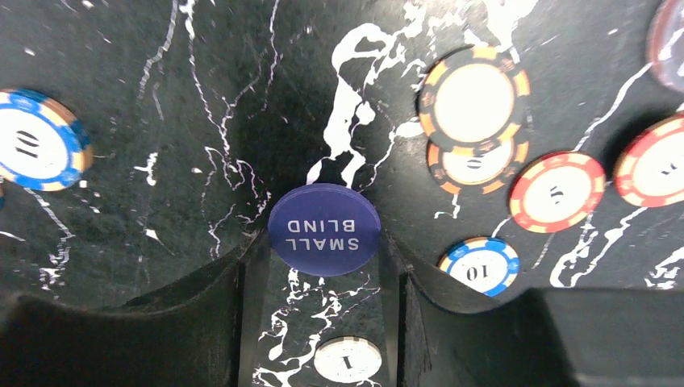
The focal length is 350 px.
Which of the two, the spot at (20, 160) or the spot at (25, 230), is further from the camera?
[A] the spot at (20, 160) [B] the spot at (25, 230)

[B] the spot at (25, 230)

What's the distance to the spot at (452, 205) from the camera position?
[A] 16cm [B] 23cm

[A] 16cm

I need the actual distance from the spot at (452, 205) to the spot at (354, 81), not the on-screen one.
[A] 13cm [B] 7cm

[B] 7cm

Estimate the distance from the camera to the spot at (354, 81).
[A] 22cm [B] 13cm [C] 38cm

[B] 13cm

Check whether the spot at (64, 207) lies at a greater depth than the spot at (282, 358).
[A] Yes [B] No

[B] No

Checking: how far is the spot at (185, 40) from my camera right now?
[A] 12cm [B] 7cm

[A] 12cm

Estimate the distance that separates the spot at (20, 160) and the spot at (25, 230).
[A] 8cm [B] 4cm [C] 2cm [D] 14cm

[B] 4cm

